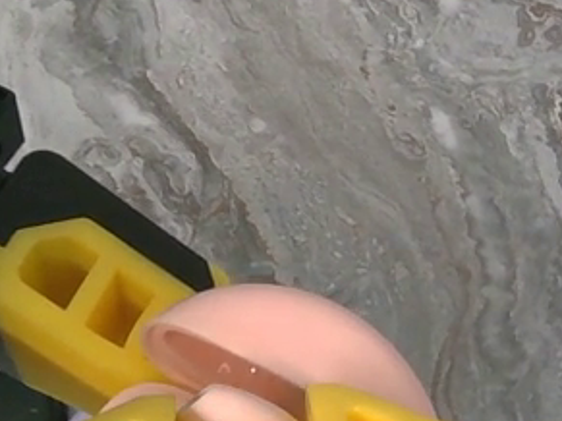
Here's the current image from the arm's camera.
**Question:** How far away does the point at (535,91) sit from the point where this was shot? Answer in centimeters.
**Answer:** 48.6 cm

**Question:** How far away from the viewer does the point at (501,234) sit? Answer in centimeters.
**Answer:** 43.3 cm

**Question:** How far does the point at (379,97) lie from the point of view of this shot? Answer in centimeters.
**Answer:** 48.2 cm

